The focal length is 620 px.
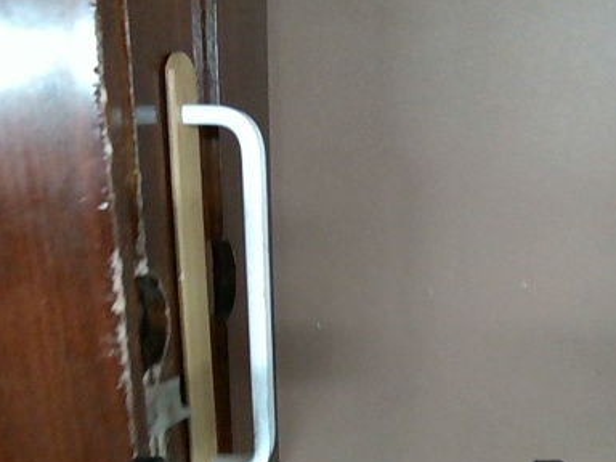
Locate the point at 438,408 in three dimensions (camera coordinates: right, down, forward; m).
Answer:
(0.090, 0.123, 0.417)

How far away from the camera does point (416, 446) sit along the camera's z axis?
0.424 m

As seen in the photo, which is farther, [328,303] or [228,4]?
[328,303]

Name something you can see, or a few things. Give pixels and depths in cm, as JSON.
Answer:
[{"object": "handle", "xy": [254, 300], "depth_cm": 26.9}]

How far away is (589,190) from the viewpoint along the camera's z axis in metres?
0.376

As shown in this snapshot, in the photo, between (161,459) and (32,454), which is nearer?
(161,459)

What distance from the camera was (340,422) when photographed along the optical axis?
1.416 ft

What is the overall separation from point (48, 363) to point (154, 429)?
0.045m

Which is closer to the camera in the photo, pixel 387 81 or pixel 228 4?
pixel 228 4

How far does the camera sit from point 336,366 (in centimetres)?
42.6

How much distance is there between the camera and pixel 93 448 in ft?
0.742

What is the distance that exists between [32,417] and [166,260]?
0.234 ft

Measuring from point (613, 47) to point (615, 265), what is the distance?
13.6 cm

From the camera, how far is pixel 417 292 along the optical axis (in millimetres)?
407

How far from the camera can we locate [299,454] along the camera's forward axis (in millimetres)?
441

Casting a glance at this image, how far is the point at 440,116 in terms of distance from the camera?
387 mm

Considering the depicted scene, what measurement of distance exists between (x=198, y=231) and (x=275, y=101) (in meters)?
0.163

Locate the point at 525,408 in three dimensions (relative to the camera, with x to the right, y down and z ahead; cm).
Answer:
(14.8, 12.1, 40.5)
